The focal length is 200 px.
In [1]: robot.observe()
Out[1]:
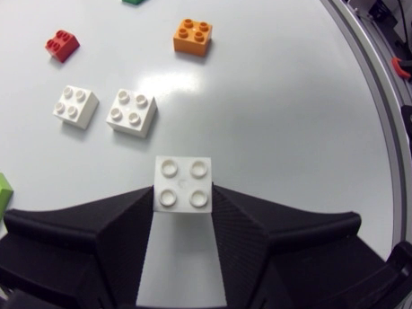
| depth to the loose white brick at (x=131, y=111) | 14.6 cm |
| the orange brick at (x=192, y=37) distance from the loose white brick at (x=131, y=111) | 9.3 cm |
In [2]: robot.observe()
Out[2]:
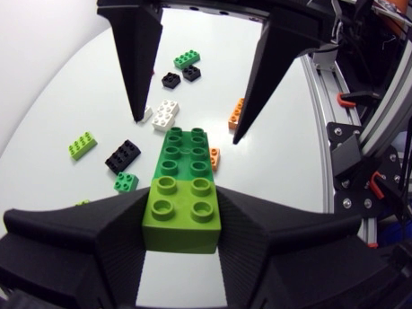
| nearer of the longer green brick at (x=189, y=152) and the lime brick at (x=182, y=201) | The lime brick |
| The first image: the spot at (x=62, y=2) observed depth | 20.2 cm |
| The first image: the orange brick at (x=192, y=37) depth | 16.9 cm |
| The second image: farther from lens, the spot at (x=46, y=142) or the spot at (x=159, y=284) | The spot at (x=46, y=142) |
